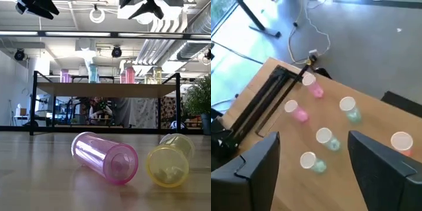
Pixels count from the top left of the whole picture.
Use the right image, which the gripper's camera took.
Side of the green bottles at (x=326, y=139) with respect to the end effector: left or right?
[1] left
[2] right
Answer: 2
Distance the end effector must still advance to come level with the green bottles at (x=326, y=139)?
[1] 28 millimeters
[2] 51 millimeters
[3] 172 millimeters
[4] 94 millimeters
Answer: 3
